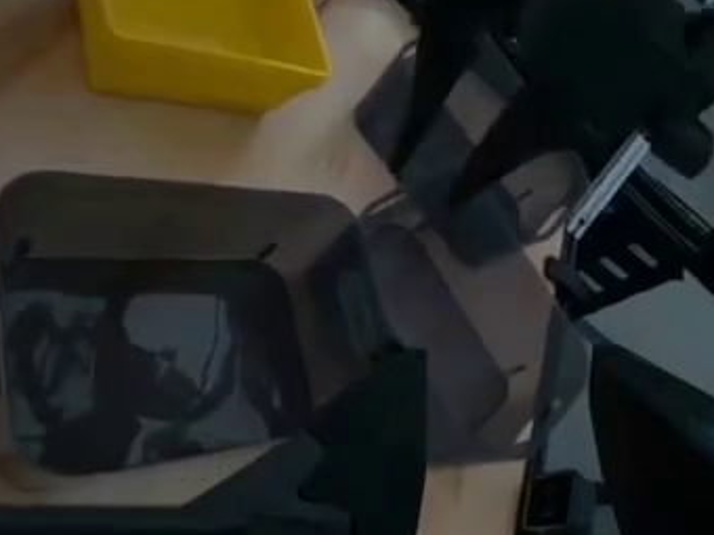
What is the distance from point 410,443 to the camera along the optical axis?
0.286 feet

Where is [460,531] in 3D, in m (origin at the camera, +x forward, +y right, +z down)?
(0.447, 0.070, 0.175)

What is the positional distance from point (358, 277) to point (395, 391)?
0.37 metres

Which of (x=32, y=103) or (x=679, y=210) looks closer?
(x=32, y=103)

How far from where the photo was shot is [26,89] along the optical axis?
17.10 inches

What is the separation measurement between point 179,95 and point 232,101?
36 mm

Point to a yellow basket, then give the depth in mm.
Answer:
[187,22], 519 mm

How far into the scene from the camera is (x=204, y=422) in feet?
1.26

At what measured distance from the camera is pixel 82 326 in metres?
0.37

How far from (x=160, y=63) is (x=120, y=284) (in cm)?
14.7

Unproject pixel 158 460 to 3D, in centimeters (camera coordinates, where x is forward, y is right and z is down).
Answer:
(36.4, -9.9, 9.8)

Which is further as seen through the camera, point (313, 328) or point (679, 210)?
point (679, 210)

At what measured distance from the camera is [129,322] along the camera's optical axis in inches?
15.01

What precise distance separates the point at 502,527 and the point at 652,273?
514 mm

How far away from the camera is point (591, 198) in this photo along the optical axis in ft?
2.23

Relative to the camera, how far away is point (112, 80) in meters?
0.45

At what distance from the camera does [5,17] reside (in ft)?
1.46

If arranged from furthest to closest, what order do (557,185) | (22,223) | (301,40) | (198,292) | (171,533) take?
(557,185) > (301,40) > (198,292) > (22,223) > (171,533)
